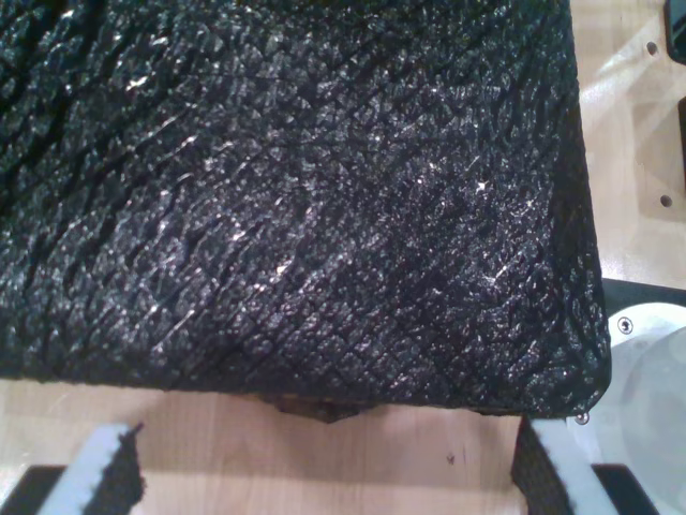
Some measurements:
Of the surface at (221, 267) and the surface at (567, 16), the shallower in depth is the surface at (221, 267).
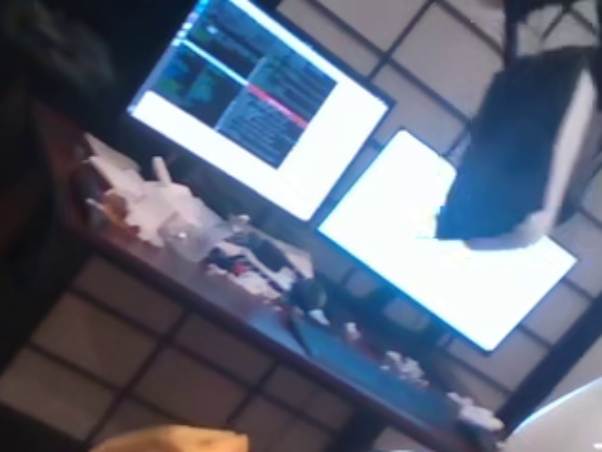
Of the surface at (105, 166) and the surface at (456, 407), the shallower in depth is the surface at (105, 166).
